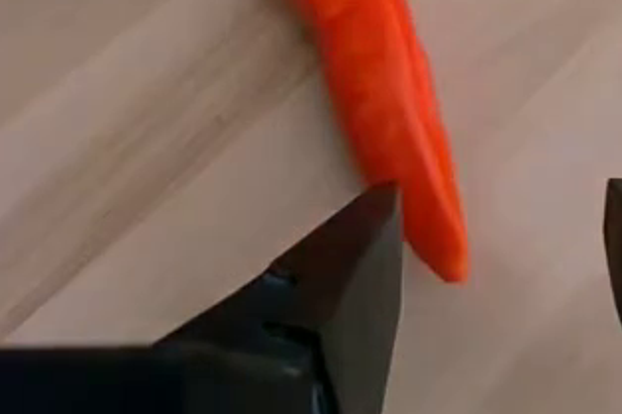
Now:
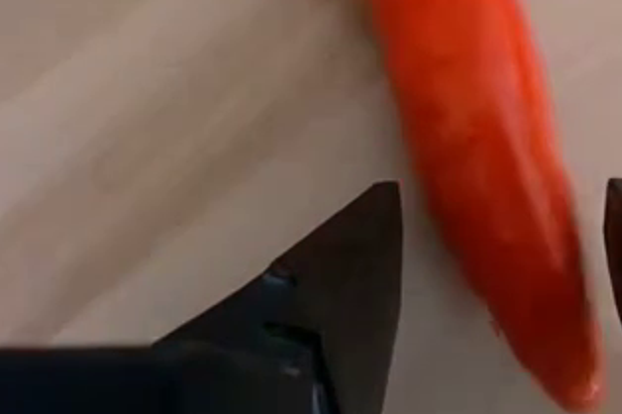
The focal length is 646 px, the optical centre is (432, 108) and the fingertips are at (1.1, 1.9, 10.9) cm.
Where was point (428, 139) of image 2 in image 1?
[351, 118]
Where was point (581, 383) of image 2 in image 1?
[454, 262]
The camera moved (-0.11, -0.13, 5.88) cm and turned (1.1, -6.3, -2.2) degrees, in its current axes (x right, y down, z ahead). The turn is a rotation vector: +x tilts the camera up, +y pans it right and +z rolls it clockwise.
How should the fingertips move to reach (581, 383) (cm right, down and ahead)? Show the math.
Same point in image 1: (454, 262)
Lens distortion: small
Corrected for the turn = (454, 262) rotated by (-1.1, 6.3, 2.2) degrees = (520, 279)
Disparity in y = 279 − 383 = -104 px
Pixels from centre = 279 − 108 = 171 px
Depth = (focal length × move down − pixels from centre × move ahead) / disparity = (646 × (-0.13) − 171 × 5.88) / (-104) = (-83.98 − 1005.48) / (-104) = -1089.46 / (-104) = 10.5 cm
Right of the camera = (x − centre x) × depth / focal length = (581 − 432) × 10.5 / 646 = 2.4 cm
Down from the camera = (y − centre y) × depth / focal length = (383 − 108) × 10.5 / 646 = 4.5 cm
From the fingertips = (right, down, depth) − fingertips = (2.4, 4.5, 10.5) − (1.1, 1.9, 10.9) = (1.3, 2.6, -0.4) cm
Would the fingertips close on that exact spot? no
